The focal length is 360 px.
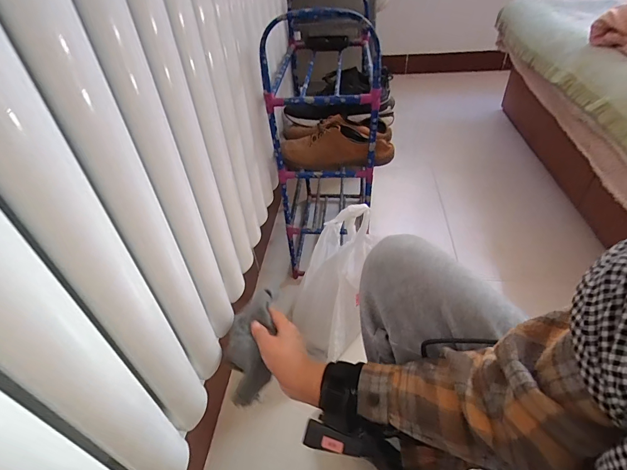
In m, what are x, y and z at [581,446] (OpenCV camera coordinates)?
(0.177, 0.140, 0.235)

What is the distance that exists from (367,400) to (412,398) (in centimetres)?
4.8

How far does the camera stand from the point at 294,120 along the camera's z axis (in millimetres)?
917

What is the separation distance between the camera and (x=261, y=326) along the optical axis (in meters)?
0.520

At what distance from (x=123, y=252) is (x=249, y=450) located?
0.549 metres

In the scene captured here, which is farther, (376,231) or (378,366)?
(376,231)

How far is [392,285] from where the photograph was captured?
405 millimetres

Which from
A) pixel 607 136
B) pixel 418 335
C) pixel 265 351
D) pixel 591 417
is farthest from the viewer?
pixel 607 136

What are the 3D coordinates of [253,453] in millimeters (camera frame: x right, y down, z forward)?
(-116, 423, 687)

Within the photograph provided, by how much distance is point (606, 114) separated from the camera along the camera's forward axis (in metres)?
0.948

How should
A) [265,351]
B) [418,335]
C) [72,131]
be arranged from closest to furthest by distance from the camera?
1. [72,131]
2. [418,335]
3. [265,351]

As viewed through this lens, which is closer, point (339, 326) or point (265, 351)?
point (265, 351)

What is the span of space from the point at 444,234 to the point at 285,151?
2.262 ft

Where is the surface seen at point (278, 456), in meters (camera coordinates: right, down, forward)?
(-0.067, 0.425, 0.682)

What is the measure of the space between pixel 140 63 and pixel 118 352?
26.9cm

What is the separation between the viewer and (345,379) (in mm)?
413

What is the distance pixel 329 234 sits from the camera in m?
0.703

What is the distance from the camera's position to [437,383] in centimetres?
36.2

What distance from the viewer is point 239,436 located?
70.3cm

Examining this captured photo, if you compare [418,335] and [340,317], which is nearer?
[418,335]

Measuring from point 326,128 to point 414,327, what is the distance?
1.738ft

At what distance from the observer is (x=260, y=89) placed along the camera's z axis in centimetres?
70.7

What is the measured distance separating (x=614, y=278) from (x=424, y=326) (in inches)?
7.78
